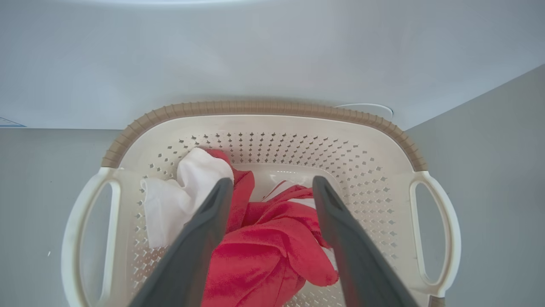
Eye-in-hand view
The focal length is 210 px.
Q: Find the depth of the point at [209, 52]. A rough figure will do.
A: 17 centimeters
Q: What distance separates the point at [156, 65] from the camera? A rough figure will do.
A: 18 centimeters
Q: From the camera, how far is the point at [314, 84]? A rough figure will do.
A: 23 centimeters
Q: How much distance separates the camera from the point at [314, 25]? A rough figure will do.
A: 15 centimeters
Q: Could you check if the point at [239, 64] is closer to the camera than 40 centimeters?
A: Yep
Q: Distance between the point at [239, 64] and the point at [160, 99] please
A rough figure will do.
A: 11 centimeters
